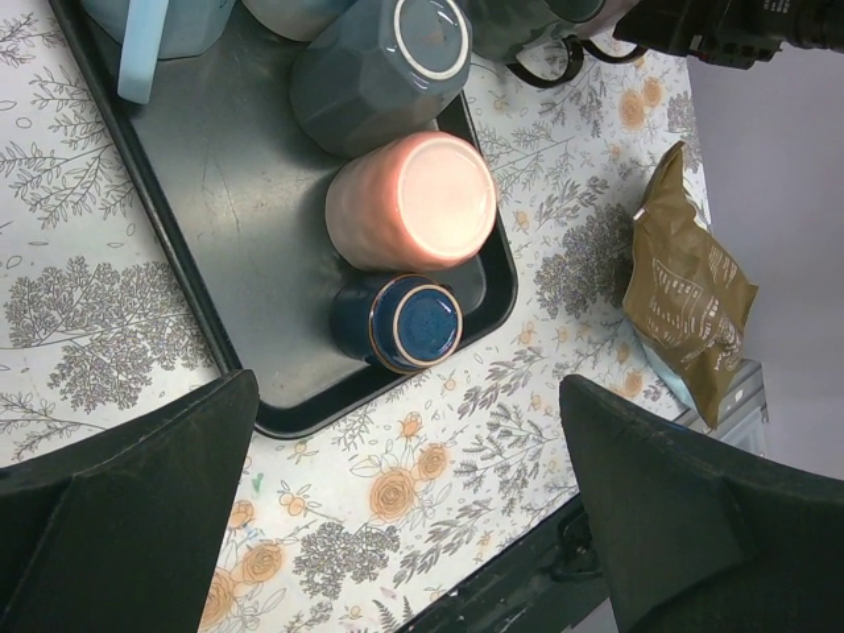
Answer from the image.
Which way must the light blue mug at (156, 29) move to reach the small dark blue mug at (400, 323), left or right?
Right.
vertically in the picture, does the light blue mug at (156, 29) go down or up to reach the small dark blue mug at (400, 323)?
Down.
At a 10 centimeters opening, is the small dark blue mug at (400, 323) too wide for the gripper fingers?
No.
